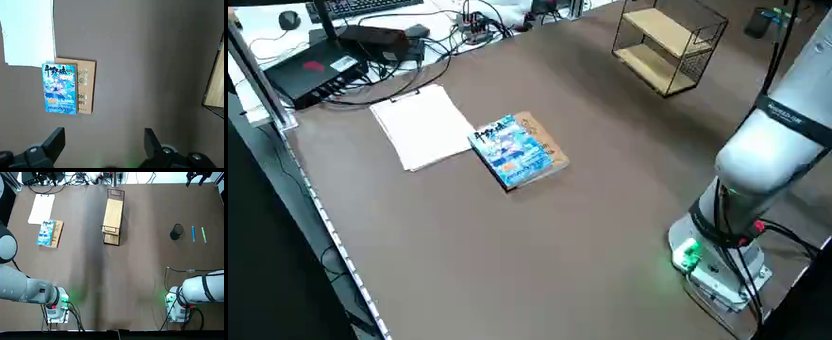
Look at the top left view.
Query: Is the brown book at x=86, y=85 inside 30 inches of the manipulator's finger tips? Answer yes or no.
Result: Yes.
